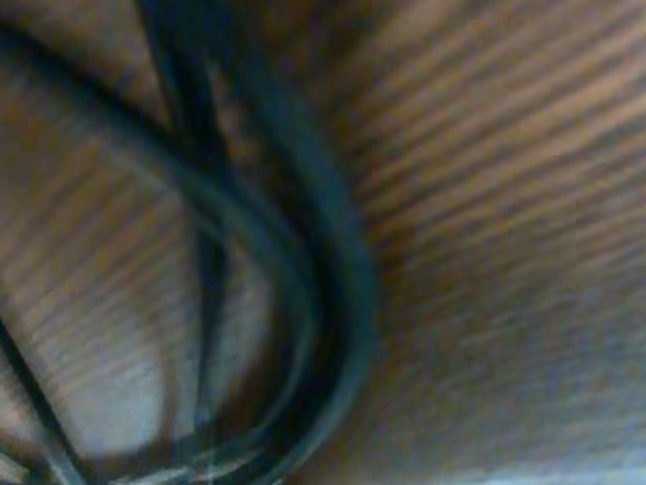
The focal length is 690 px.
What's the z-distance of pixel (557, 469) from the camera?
About 6.6 cm.
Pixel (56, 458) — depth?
About 11.8 cm.
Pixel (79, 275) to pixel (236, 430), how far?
Best guess: 2.7 cm.
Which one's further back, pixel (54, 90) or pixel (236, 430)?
Pixel (236, 430), I'd say.
